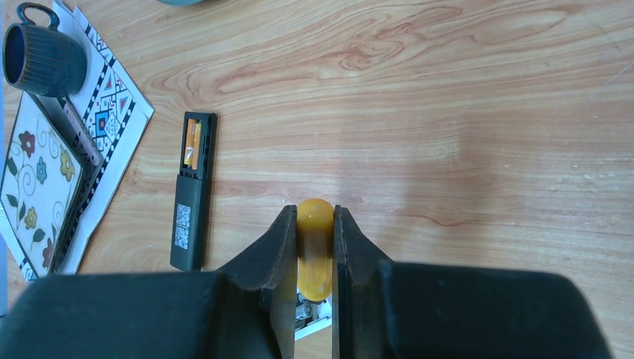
[request] Can you tell how much farther the camera is from the point at (244, 91) than from the point at (356, 31) in meters? Return JSON.
[reply] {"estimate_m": 0.055}
[request] So how far is the point at (244, 91) from the point at (356, 31) in meters? Return JSON.
[reply] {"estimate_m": 0.109}
[request] Is the camera closer to the point at (114, 102) than to the point at (189, 212)? Return JSON.
[reply] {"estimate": false}
